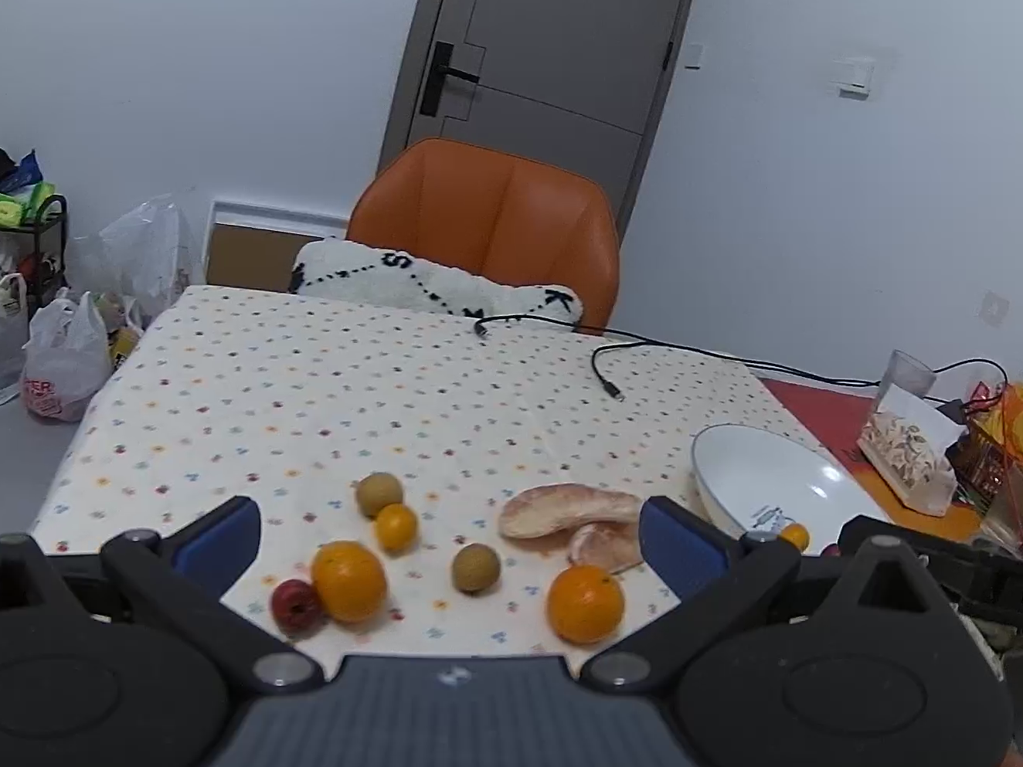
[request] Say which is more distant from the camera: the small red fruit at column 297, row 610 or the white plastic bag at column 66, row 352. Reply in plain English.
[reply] Of the small red fruit at column 297, row 610 and the white plastic bag at column 66, row 352, the one sitting further away is the white plastic bag.
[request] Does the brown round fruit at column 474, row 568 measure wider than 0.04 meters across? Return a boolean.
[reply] False
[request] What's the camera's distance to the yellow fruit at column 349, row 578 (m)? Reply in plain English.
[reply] Along the camera's viewing axis, the yellow fruit at column 349, row 578 is 0.247 meters out.
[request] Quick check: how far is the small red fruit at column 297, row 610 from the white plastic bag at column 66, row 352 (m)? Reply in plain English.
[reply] The actual distance between the small red fruit at column 297, row 610 and the white plastic bag at column 66, row 352 is close to 1.343 meters.
